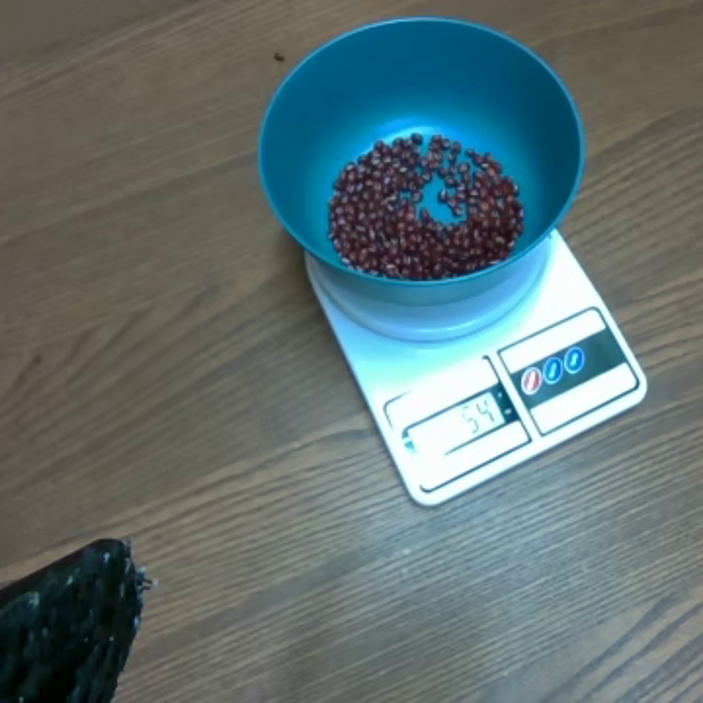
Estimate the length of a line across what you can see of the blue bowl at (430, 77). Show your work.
Actual size ≈ 16.0 cm
Edge pixels: (318, 49), (523, 255)
Apparent size = √((523 − 318)² + (255 − 49)²) = 291 px
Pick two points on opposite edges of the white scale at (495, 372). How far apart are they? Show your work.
Actual size ≈ 15.1 cm
Edge pixels: (361, 385), (589, 280)
Apparent size = √((589 − 361)² + (385 − 280)²) = 251 px
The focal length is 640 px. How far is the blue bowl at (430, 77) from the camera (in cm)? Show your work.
Depth = focal length × actual size ÷ apparent size = 640 × 16.0 ÷ 291 = 35.2 cm
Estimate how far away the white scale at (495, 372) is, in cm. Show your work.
Depth = focal length × actual size ÷ apparent size = 640 × 15.1 ÷ 251 = 38.5 cm
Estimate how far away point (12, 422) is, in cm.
37.4
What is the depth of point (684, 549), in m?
0.351
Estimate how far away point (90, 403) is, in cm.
37.9
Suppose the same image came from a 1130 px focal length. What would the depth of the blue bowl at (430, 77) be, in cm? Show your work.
Depth = focal length × actual size ÷ apparent size = 1130 × 16.0 ÷ 291 = 62.1 cm
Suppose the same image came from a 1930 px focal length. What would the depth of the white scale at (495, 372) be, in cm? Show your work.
Depth = focal length × actual size ÷ apparent size = 1930 × 15.1 ÷ 251 = 116.1 cm
